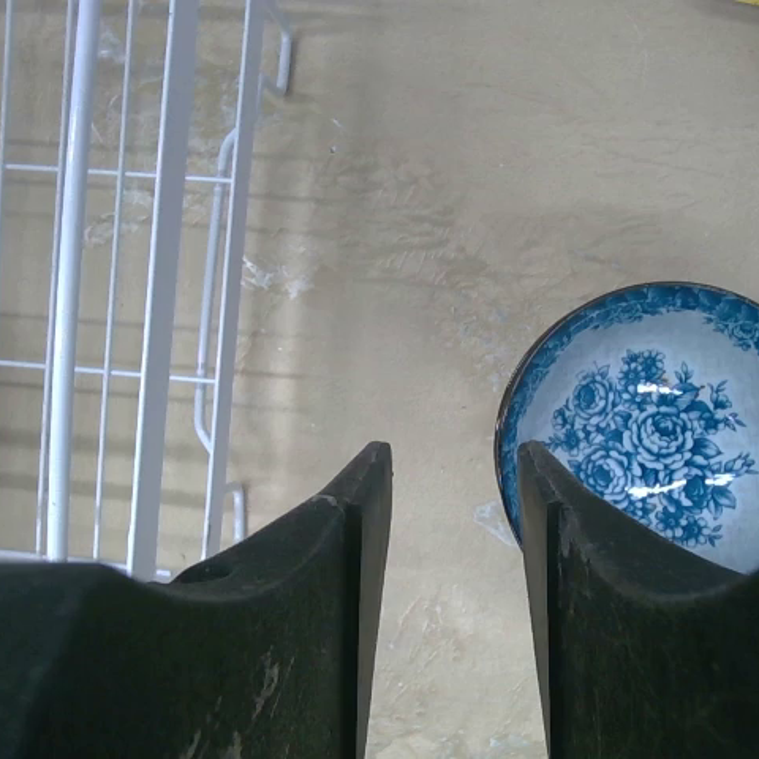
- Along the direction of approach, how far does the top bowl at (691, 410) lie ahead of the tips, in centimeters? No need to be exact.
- About 6 centimeters.
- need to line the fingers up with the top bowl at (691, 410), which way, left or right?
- Right.
